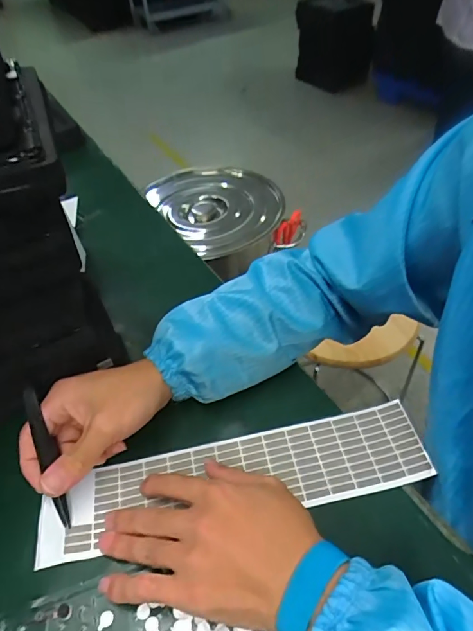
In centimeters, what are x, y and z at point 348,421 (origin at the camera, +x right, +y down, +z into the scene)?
(10.0, 9.5, 37.8)

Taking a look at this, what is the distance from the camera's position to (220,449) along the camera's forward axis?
0.369 metres

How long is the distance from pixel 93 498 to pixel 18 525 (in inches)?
2.32

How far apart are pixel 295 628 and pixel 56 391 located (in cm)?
23.9

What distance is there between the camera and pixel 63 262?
31.7 cm

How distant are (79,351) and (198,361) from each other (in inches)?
4.85

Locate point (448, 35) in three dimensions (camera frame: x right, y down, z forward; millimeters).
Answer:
(847, -1122, 1679)

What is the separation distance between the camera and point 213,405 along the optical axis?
39.2 centimetres

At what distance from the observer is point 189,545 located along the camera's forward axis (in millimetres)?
272

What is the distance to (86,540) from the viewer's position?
0.328 metres

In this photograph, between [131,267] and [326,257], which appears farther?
[131,267]

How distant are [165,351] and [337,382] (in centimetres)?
102.4

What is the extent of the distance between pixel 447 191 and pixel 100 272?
41.4 centimetres

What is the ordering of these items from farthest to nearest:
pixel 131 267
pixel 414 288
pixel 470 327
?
pixel 131 267, pixel 414 288, pixel 470 327

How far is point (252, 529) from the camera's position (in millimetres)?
269

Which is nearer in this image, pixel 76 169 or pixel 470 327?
pixel 470 327

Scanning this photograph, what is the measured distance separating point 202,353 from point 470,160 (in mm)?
238

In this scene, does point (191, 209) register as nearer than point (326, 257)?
No

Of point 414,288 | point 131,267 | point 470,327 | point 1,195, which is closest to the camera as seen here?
point 1,195

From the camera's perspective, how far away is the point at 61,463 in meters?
0.320

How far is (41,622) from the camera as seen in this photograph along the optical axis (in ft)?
0.954

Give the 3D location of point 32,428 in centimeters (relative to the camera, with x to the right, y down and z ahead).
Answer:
(-16.0, 8.9, 33.0)

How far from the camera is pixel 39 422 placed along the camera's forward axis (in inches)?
13.03
